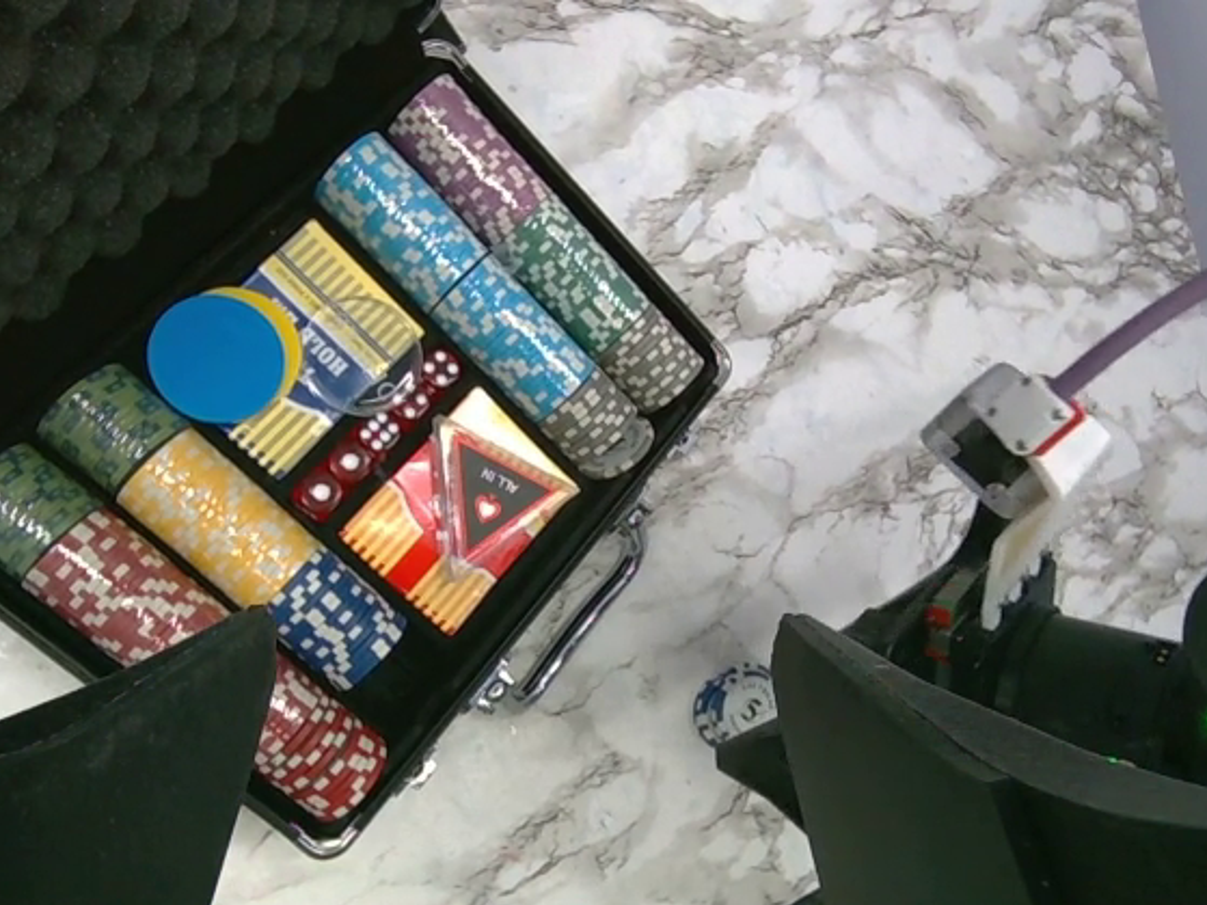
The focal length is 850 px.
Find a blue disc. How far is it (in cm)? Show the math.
Position in the image: (214, 346)
Edges: (207, 422), (225, 296)
Apparent size = sqrt((225 - 207)**2 + (422 - 296)**2) = 127 px
Actual size ~ 5.0 cm
Distance from the camera = focal length * actual size / apparent size = 850 * 5.0 / 127 = 33.5 cm
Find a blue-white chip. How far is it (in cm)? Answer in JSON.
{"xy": [733, 703], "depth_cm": 42.9}
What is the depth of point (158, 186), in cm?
29.8
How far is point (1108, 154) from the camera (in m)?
0.601
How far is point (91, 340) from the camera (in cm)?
30.8
